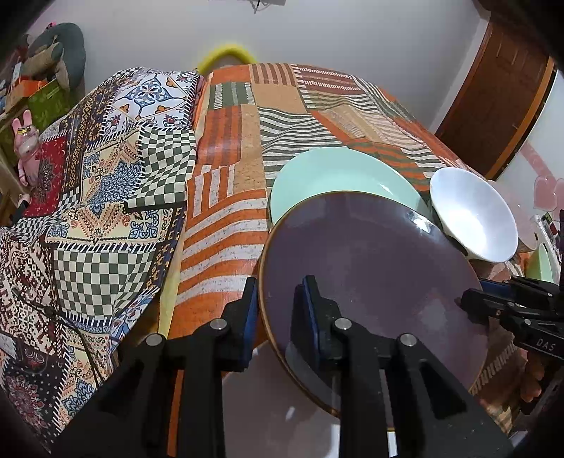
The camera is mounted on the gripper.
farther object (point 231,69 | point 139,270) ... Point 231,69
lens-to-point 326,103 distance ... 0.459 meters
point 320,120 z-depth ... 0.400 meters
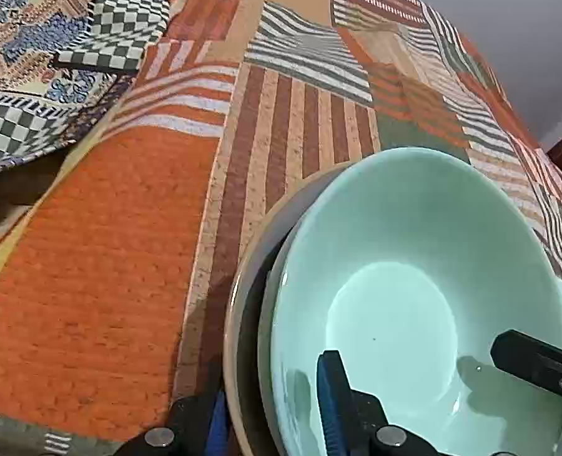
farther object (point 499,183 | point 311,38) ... Point 311,38
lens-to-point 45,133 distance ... 0.308 meters
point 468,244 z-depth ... 0.163 meters
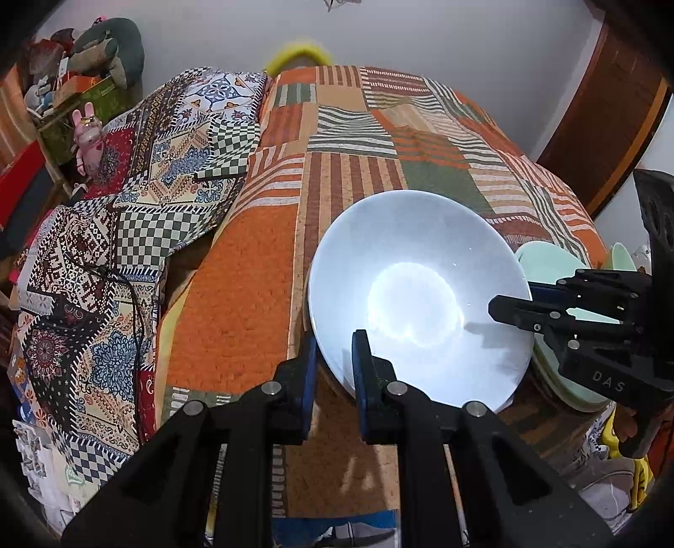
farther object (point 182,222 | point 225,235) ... Point 182,222
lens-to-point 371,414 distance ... 0.071 meters
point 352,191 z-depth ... 0.276 meters
